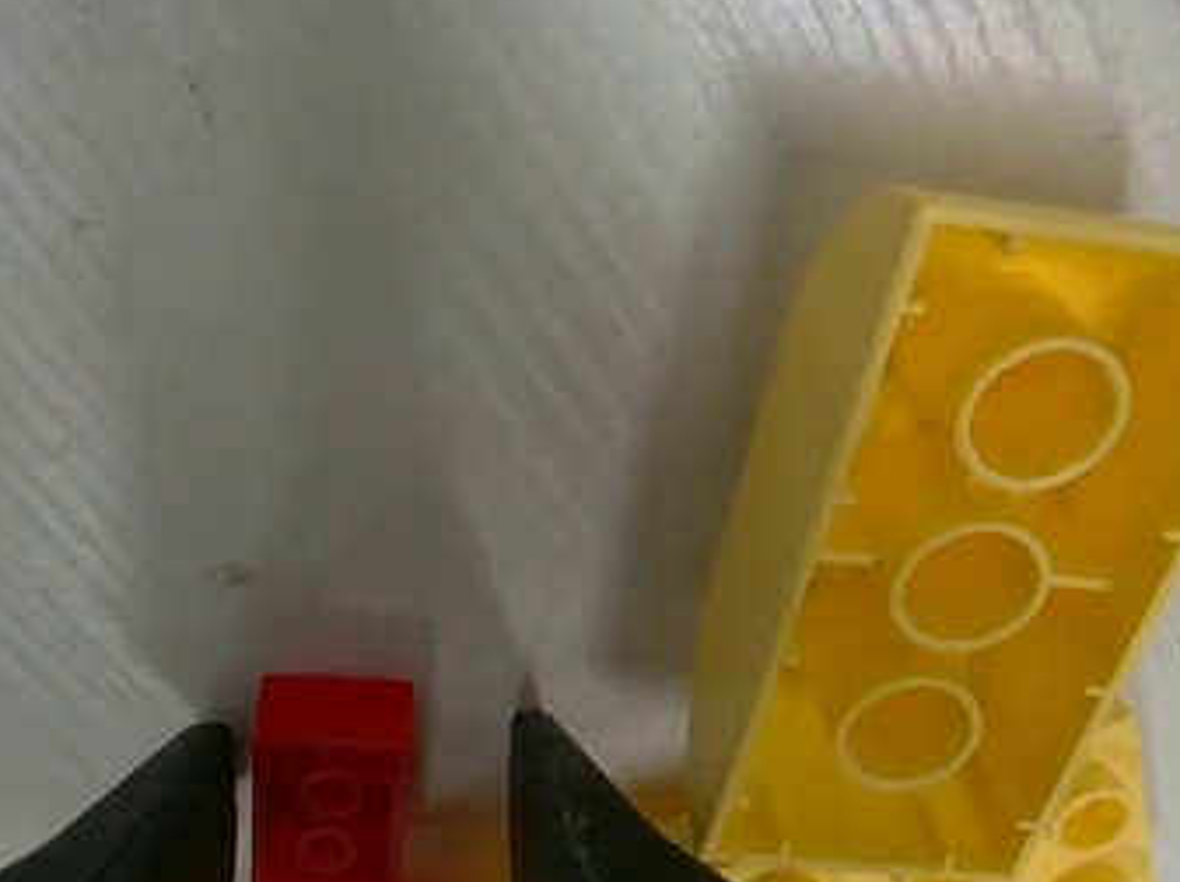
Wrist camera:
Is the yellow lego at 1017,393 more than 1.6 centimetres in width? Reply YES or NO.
YES.
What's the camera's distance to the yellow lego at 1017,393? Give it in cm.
Approx. 10.6 centimetres.
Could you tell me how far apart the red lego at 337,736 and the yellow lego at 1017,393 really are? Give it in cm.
Approx. 7.1 centimetres.
